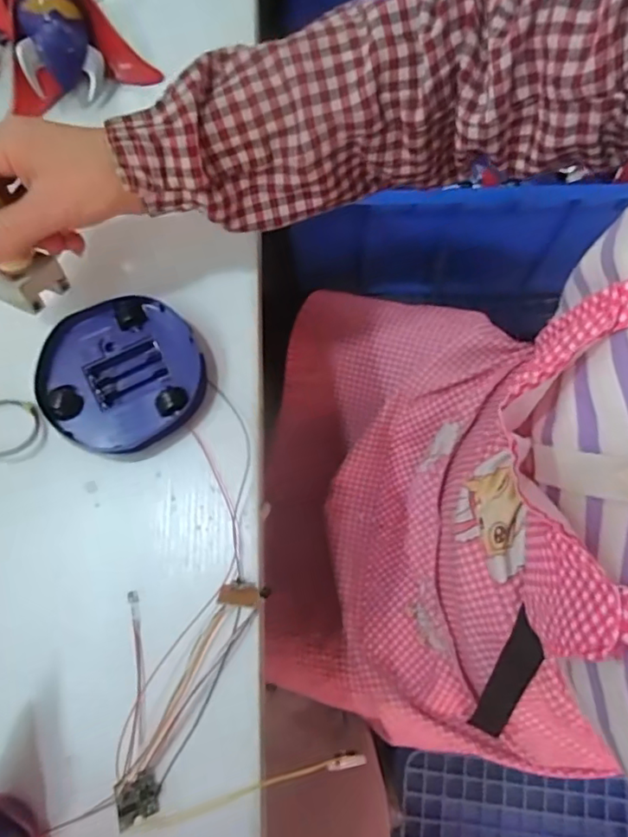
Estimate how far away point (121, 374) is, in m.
0.379
